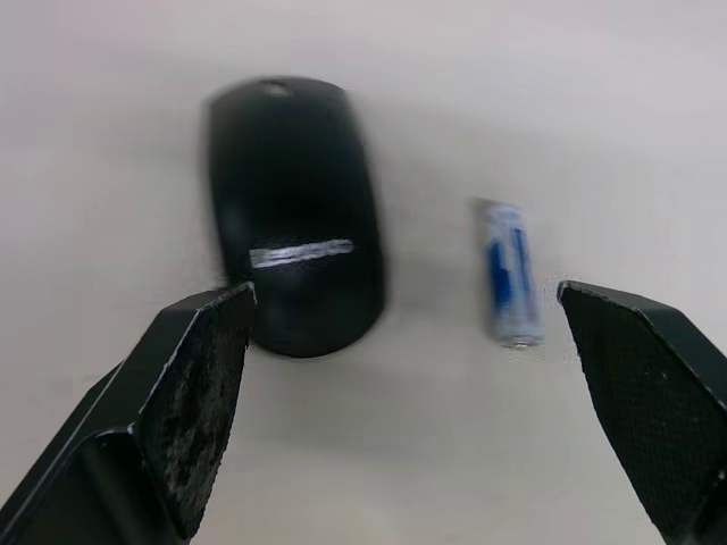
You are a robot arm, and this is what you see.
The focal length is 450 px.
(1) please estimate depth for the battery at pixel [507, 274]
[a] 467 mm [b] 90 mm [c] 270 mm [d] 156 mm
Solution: d
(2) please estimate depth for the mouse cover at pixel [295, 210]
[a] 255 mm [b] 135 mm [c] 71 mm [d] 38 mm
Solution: b
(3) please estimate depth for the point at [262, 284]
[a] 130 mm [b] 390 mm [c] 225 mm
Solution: a
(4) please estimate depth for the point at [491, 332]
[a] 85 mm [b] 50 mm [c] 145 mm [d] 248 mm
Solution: c
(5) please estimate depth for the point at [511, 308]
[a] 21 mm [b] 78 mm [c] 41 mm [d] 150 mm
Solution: d
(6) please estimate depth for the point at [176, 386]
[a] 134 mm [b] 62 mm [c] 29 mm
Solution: b
